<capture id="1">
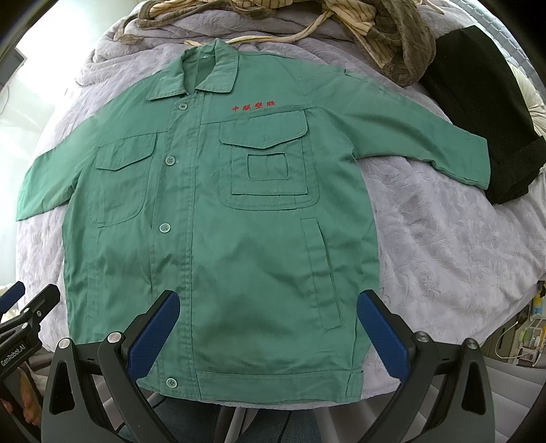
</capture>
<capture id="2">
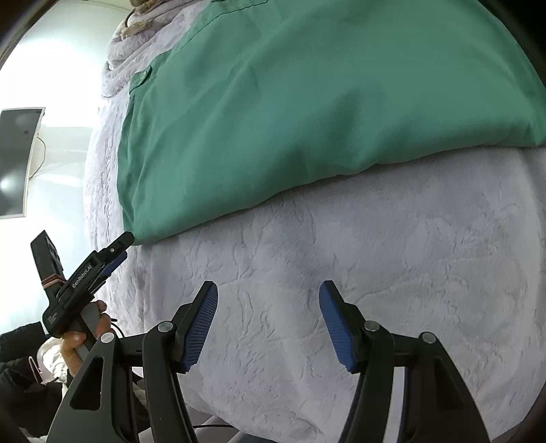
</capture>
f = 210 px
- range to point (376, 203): 5.0in
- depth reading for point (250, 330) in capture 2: 7.1in
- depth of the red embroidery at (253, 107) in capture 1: 12.1in
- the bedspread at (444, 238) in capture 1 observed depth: 9.7in
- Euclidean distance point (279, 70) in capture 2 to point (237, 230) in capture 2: 6.0in
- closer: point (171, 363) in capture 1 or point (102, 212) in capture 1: Point (171, 363) in capture 1
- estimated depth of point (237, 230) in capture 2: 7.3in
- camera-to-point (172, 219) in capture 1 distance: 10.8in
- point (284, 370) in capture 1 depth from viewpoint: 8.5in
